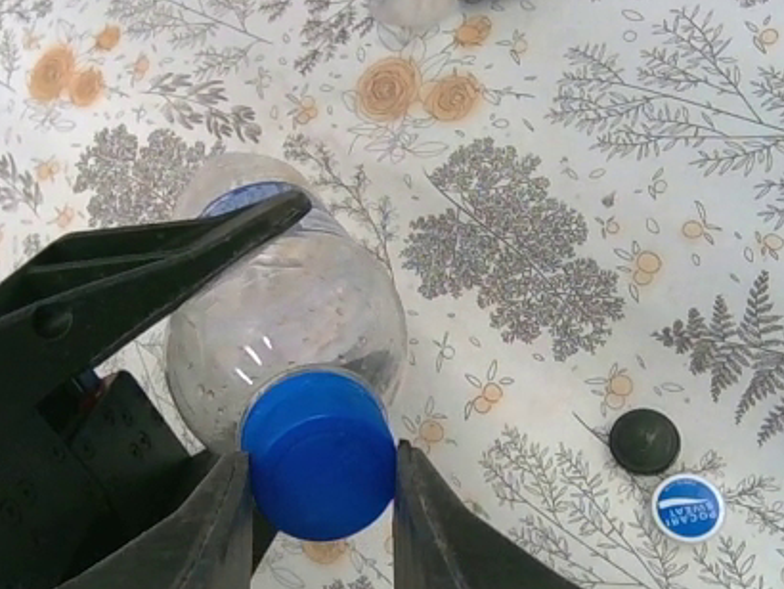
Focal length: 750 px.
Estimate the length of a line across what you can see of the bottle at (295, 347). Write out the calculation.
Real size ≈ 6.4 cm
Endpoints: (167, 338), (403, 356)
Apparent size = √((403 − 167)² + (356 − 338)²) = 237 px
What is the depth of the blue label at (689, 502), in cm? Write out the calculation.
Real size ≈ 2.5 cm
Endpoints: (674, 533), (701, 480)
Apparent size = √((701 − 674)² + (533 − 480)²) = 59 px
Depth = focal length × real size / apparent size = 750 × 2.5 / 59 = 31.8 cm
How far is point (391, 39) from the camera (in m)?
0.435
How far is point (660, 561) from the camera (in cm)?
33.2
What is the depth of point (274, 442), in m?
0.142
